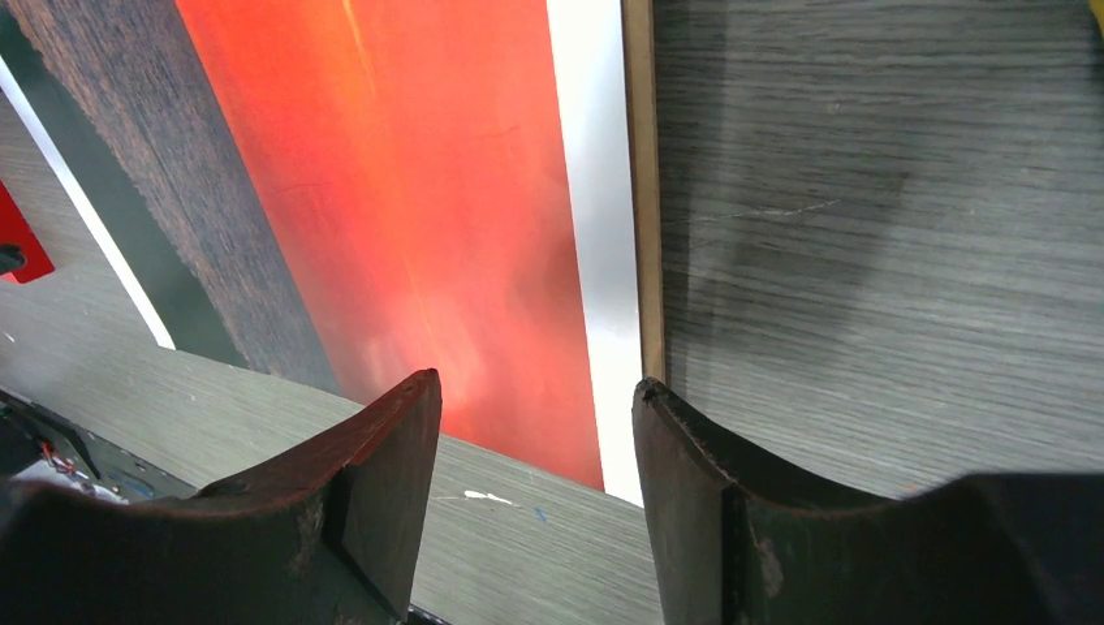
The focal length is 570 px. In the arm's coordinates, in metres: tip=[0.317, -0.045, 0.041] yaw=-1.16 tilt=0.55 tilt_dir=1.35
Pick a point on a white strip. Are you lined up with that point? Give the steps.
White strip: pixel (587, 57)
Going straight down, the gripper lands at: (561, 353)
Error right in the image ≈ 0.008 m
Error up in the image ≈ 0.079 m
Image right, in the arm's axes = (cos(yaw), sin(yaw)) = (cos(-1.16), sin(-1.16)) = (0.399, -0.917)
Image up, in the arm's axes = (-sin(yaw), cos(yaw)) = (0.917, 0.399)
Move = error right × image right + error up × image up = 0.008 × (0.399, -0.917) + 0.079 × (0.917, 0.399) = (0.076, 0.024) m
New position = tip + move = (0.317, -0.045) + (0.076, 0.024) = (0.393, -0.021) m
Distance to move = √(0.076² + 0.024²) = 0.080 m
Lined up (within 0.02 m)? 0.080 ≥ 0.02, so no
